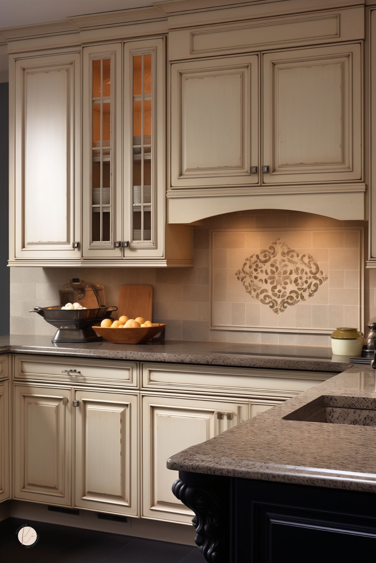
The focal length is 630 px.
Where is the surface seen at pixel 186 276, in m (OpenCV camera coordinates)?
(-0.01, -0.03, 3.66)

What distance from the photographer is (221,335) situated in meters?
3.59

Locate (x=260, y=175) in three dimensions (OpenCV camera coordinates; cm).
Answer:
(36, -53, 312)

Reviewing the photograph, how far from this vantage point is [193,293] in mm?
3646

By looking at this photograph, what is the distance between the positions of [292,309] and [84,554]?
163 cm

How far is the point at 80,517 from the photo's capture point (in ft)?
11.2

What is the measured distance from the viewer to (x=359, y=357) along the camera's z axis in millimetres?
2975

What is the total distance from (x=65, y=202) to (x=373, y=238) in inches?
67.9

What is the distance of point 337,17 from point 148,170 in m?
1.22

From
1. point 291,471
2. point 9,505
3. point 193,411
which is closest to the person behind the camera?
point 291,471

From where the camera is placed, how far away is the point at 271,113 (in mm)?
3100

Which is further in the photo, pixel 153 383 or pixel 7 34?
pixel 7 34

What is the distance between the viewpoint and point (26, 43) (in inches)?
146

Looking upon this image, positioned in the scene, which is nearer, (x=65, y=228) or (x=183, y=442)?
(x=183, y=442)

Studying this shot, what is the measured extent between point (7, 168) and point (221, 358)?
251 cm

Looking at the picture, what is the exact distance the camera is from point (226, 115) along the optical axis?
319 cm

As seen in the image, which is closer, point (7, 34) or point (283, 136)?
point (283, 136)

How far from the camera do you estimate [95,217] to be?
11.6 ft

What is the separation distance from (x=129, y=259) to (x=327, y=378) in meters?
1.28

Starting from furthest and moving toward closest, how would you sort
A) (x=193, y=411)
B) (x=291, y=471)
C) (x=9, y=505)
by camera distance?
(x=9, y=505) → (x=193, y=411) → (x=291, y=471)

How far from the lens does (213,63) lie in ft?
10.5

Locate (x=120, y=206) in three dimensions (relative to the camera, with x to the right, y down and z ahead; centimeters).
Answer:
(-38, -41, 347)

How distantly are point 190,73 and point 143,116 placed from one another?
0.35 m
